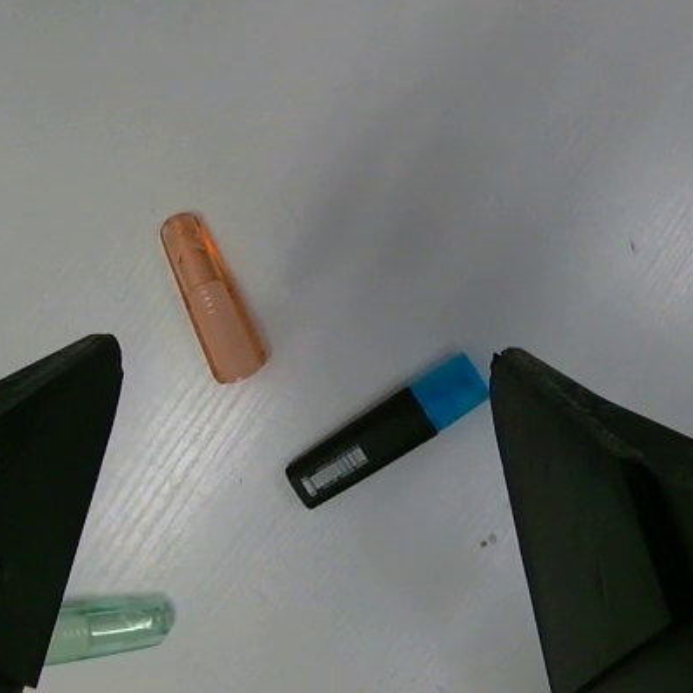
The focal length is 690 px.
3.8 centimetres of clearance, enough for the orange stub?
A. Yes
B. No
A. Yes
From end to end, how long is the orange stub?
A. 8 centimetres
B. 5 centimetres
A. 8 centimetres
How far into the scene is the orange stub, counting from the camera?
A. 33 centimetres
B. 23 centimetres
A. 33 centimetres
